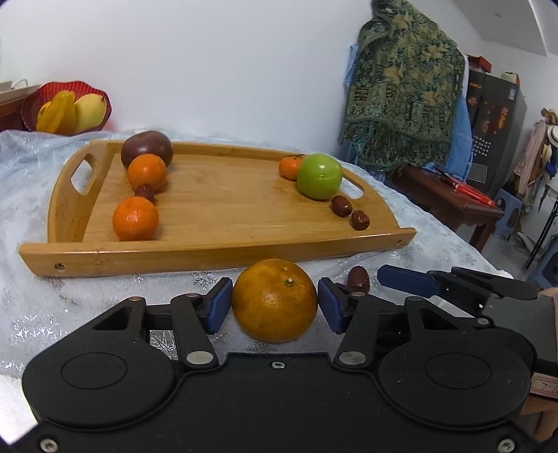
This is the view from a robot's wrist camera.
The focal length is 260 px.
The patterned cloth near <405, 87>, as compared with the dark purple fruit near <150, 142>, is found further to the right in the image.
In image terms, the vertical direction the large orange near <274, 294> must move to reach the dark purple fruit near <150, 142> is up.
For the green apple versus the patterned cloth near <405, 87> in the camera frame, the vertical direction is down.
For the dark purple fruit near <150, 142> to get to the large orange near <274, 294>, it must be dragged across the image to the right.
